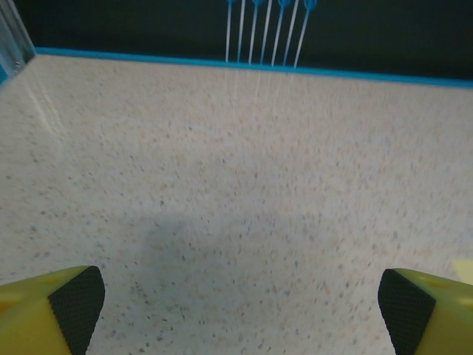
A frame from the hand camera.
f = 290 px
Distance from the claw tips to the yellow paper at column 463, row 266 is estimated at 24.5 centimetres.
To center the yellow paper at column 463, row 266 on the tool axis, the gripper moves 18.9 centimetres to the right and 10.4 centimetres down.
